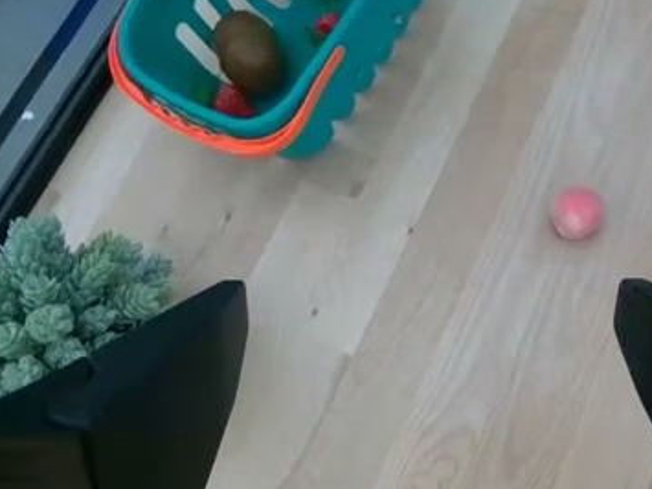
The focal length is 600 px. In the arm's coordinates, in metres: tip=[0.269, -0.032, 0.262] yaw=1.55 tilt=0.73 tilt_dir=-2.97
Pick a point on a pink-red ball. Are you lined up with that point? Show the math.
Pink-red ball: pixel (581, 204)
Going straight down, the gripper lands at: (479, 397)
Error right in the picture ≈ 0.069 m
Error up in the picture ≈ 0.110 m
Picture right, in the arm's axes = (cos(yaw), sin(yaw)) = (cos(1.55), sin(1.55)) = (0.021, 1.000)
Picture up, in the arm's axes = (-sin(yaw), cos(yaw)) = (-1.000, 0.021)
Move = error right × picture right + error up × picture up = 0.069 × (0.021, 1.000) + 0.110 × (-1.000, 0.021) = (-0.109, 0.071) m
New position = tip + move = (0.269, -0.032) + (-0.109, 0.071) = (0.160, 0.039) m
Distance to move = √((-0.109)² + 0.071²) = 0.130 m
Lined up (within 0.02 m)? 0.130 ≥ 0.02, so no
